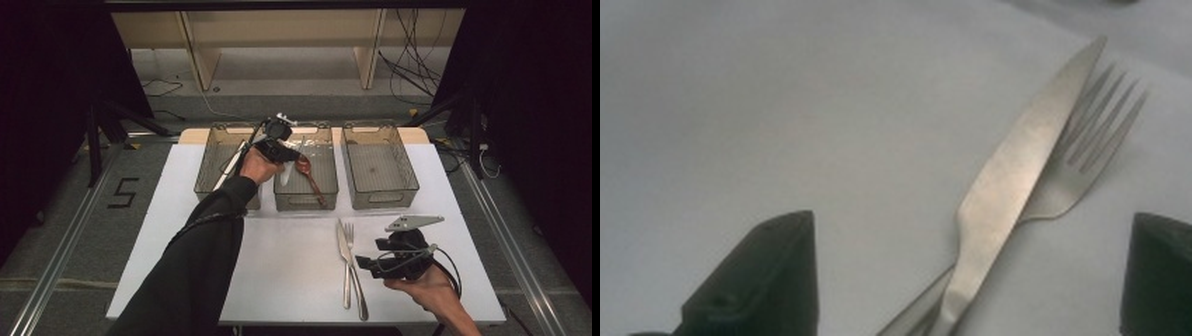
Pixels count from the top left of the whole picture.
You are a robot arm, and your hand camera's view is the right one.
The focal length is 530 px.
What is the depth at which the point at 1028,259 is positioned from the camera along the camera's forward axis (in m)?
0.19

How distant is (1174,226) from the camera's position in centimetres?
8.8

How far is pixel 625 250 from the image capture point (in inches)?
9.10

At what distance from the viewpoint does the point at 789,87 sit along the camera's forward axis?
25.7 cm

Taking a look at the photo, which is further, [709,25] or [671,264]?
[709,25]

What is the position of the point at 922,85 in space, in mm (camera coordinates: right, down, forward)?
(12, -36, 240)

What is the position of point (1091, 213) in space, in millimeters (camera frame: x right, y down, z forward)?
(73, 17, 191)

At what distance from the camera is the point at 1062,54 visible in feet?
0.76

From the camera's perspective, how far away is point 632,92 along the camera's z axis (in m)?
0.28

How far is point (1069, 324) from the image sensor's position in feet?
0.56

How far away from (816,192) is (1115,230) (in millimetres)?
120

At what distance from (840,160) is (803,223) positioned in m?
0.14

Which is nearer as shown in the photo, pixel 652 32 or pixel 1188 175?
pixel 1188 175

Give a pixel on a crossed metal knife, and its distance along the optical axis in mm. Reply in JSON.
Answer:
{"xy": [1016, 179], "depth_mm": 193}

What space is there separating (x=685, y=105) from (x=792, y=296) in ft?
0.69

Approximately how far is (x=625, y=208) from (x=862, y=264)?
118mm

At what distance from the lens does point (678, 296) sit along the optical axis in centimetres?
21.4

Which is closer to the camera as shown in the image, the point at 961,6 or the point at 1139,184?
the point at 1139,184
